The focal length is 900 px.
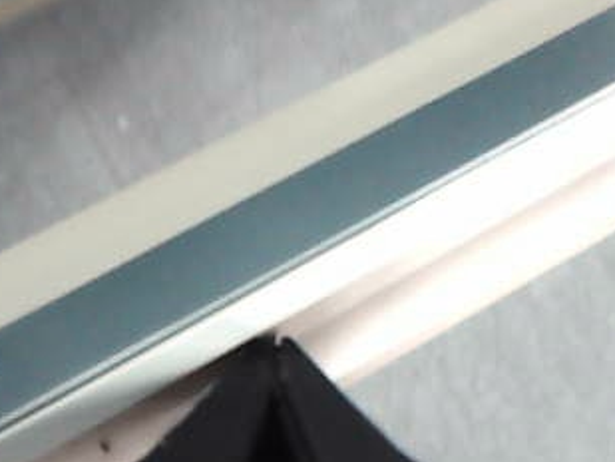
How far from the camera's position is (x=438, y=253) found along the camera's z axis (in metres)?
0.146

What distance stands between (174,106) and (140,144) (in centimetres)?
1.3

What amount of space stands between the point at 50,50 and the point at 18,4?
0.107 ft

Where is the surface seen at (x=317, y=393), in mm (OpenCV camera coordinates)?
(1, 20, 111)

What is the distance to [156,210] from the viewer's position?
0.483ft

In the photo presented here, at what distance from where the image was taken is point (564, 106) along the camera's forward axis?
0.133m

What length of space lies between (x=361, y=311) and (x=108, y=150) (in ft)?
0.196

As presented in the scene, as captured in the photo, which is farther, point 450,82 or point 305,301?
point 450,82

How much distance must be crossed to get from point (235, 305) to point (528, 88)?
2.23 inches

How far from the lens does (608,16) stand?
0.481 ft

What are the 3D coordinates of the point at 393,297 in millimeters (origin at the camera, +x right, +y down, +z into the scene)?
(14, 11, 151)

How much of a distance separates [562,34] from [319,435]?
8.3 cm

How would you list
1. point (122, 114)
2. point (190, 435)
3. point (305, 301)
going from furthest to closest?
point (122, 114), point (305, 301), point (190, 435)

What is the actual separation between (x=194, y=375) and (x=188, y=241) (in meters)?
0.020

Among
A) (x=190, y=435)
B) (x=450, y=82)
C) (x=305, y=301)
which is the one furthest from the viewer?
(x=450, y=82)

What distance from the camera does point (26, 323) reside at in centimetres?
12.9

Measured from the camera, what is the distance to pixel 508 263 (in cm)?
16.0

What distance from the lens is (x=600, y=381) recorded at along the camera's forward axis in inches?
12.55

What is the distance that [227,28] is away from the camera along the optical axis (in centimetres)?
19.9

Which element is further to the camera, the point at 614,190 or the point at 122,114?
the point at 122,114

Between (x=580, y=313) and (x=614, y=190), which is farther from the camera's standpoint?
(x=580, y=313)

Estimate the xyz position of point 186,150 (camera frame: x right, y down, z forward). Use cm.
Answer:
(-2.2, -1.5, 16.2)

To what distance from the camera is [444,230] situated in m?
0.132
